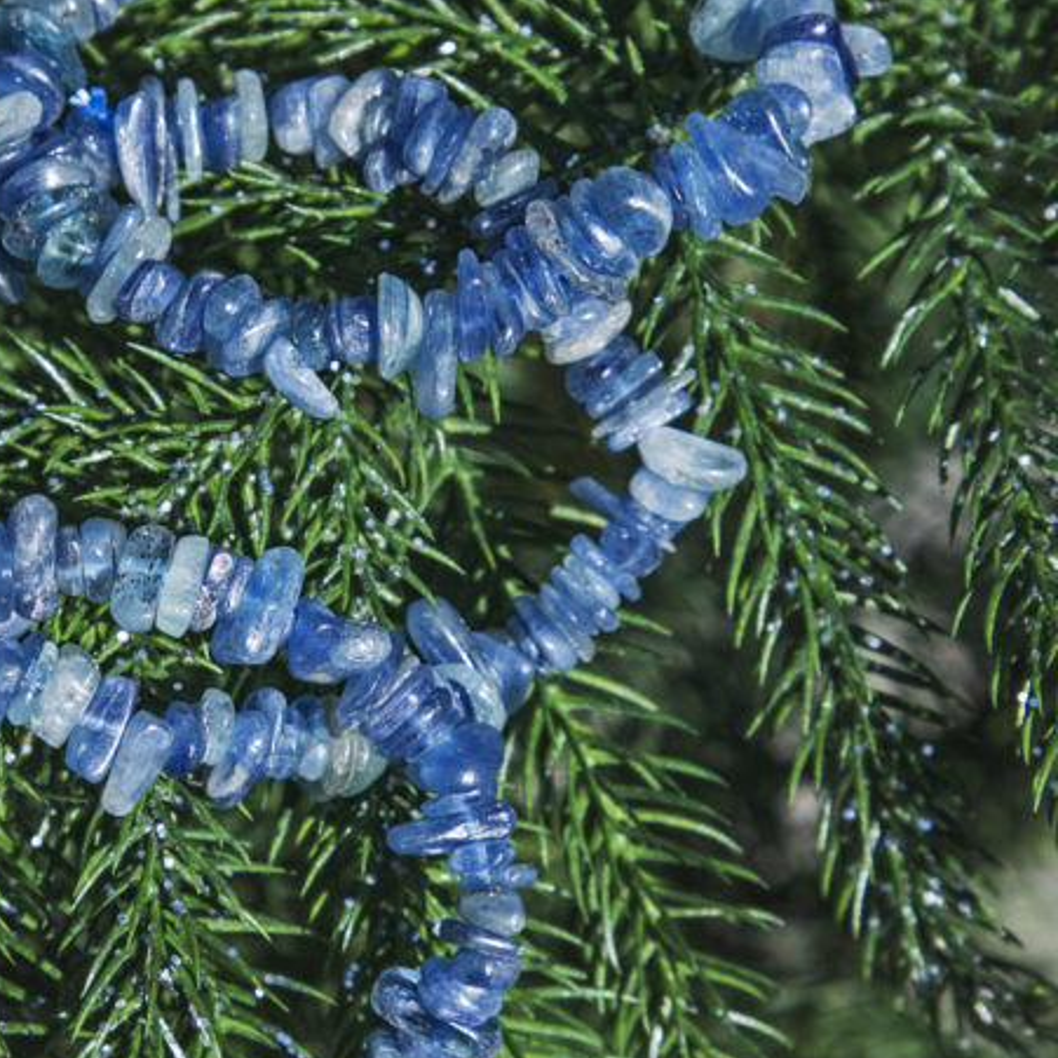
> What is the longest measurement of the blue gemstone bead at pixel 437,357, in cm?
1.0 cm
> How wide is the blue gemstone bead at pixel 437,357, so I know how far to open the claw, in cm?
0.3 cm
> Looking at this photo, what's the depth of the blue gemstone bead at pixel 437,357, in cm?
20.5 cm
